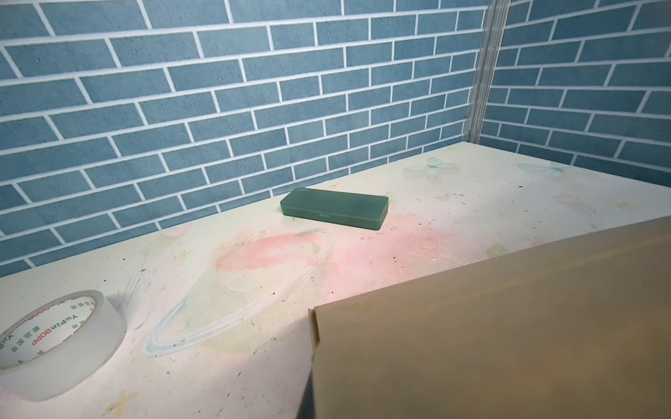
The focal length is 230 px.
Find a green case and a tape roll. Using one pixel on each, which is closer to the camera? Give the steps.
Green case: pixel (357, 210), depth ~ 40.3 cm
Tape roll: pixel (75, 317), depth ~ 28.3 cm
Comparison: 28.3 < 40.3
Closer to the camera: tape roll
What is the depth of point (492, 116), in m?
0.69
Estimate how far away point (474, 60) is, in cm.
65.2
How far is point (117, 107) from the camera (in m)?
0.40
